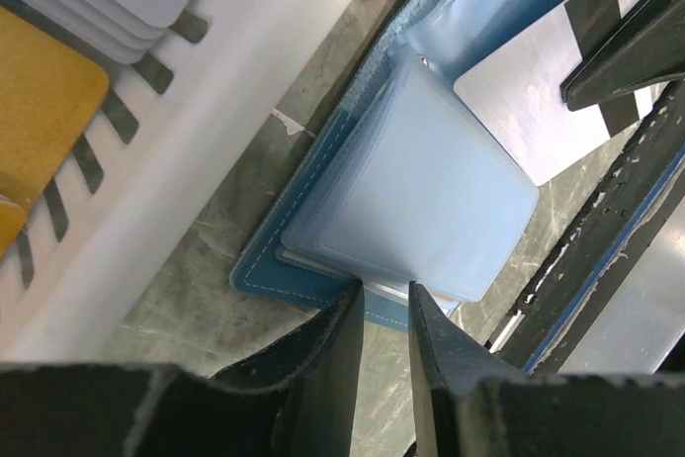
### From the camera's own point of view, is the white basket @ (75, 271) toward its left or right?
left

### Suppose two copies of the white basket @ (75, 271) slid sideways at the same speed in opposite directions. Which way, left or right, is the one that exits the photo first going?
left

